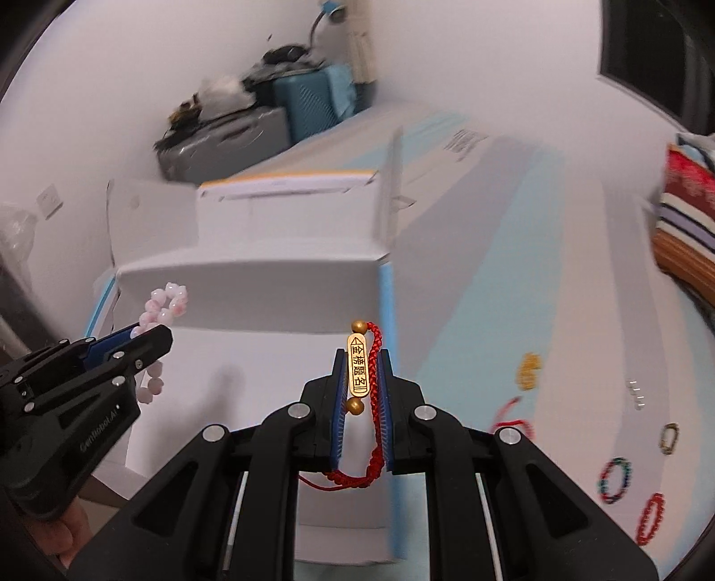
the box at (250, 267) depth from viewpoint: 24.5 centimetres
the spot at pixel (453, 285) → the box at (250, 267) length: 27.5 centimetres
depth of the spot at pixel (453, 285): 38.4 centimetres
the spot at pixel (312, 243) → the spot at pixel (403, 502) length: 39.6 centimetres
